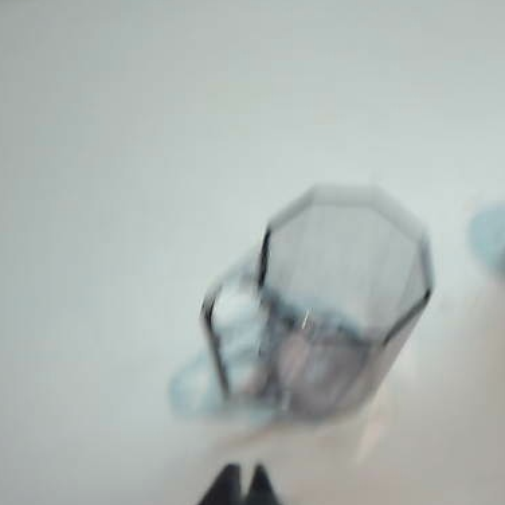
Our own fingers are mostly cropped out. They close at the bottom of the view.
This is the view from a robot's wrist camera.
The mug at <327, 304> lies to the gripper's right.
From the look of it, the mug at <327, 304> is 37.6 cm from the camera.
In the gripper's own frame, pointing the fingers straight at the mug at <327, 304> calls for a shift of 2.1 cm to the right and 13.5 cm down.
